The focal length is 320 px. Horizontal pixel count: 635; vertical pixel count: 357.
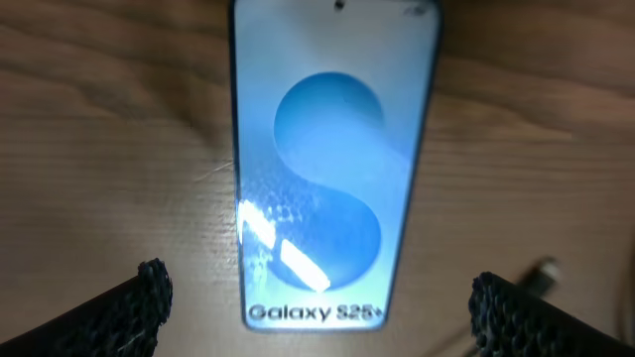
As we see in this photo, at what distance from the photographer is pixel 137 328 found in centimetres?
8.6

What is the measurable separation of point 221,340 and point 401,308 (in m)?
0.100

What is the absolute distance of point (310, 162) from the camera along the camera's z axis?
0.129m

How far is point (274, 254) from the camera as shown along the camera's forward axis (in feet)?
0.478

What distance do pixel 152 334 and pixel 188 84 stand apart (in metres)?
0.087

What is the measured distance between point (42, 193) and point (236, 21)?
0.111 m

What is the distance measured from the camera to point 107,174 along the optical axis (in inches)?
5.27

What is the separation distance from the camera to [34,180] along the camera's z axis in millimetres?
133

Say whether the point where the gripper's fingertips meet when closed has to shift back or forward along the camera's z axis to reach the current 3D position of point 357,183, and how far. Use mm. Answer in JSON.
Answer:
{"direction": "forward", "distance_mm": 40}

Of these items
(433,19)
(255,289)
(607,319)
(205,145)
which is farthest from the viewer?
(607,319)

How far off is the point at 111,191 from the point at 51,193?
0.025 m

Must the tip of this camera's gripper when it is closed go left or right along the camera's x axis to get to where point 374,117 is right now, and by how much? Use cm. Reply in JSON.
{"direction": "right", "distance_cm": 2.2}

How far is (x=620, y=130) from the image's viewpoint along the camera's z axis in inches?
5.75

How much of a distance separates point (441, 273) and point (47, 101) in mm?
192

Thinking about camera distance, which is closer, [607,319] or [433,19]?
[433,19]

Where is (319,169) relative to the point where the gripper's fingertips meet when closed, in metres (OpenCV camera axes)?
(0.001, -0.038, 0.035)

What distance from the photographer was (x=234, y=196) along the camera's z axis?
5.63 inches

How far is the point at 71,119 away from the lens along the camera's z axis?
124mm

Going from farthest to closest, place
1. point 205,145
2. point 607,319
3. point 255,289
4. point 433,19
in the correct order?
point 607,319, point 255,289, point 205,145, point 433,19

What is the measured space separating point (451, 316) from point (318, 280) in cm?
8.7

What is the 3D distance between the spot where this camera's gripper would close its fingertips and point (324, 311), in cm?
7.6

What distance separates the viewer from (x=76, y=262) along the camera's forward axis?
150 mm

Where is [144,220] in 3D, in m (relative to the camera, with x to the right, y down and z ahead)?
(-0.079, 0.019, 0.144)

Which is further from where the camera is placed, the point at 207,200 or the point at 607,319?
the point at 607,319

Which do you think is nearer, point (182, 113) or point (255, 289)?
point (182, 113)

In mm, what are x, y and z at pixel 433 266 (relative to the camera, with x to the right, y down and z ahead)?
(59, 46, 168)

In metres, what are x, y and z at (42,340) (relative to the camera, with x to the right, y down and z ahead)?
(-0.052, 0.031, 0.060)
